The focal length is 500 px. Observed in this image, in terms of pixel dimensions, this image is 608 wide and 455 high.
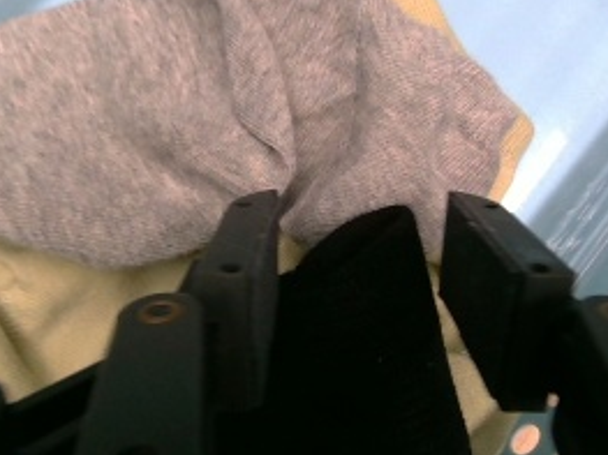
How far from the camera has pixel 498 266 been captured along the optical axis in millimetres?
79

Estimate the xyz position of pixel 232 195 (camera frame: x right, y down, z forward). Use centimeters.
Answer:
(-1.6, -0.7, 11.7)

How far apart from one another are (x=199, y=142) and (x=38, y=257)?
0.155 feet

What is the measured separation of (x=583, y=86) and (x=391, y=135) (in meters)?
0.09

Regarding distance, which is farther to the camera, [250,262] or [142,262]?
[142,262]

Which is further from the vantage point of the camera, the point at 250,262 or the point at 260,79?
the point at 260,79

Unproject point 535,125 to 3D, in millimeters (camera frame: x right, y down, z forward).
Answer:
(72, -32, 153)

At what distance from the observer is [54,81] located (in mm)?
126

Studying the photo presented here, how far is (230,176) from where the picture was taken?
116mm

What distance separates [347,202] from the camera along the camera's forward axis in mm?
110

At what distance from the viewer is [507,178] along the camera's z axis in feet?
0.47

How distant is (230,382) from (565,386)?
0.162 ft

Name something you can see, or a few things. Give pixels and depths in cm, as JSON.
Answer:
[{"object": "black sock", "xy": [354, 338], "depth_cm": 10.4}, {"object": "grey sock", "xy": [91, 153], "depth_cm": 11.9}]

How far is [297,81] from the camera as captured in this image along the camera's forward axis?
0.397 feet

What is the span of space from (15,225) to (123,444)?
0.07 metres

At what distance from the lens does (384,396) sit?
0.10 meters

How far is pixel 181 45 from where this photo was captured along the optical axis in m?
0.13

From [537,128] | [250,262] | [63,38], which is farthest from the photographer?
[537,128]
